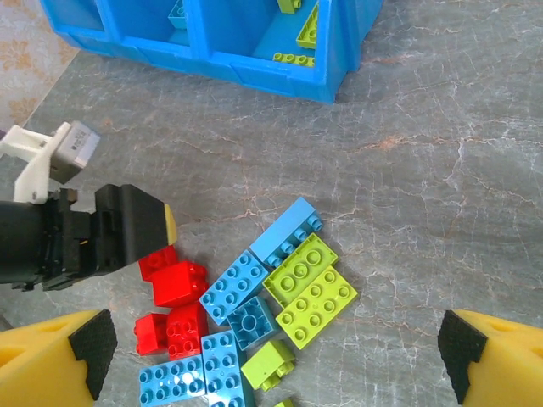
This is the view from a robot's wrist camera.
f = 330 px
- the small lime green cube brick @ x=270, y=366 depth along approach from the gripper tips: 0.100 m
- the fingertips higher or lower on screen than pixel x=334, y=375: higher
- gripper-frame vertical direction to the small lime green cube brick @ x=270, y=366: down
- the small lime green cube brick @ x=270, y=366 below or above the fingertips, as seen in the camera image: below
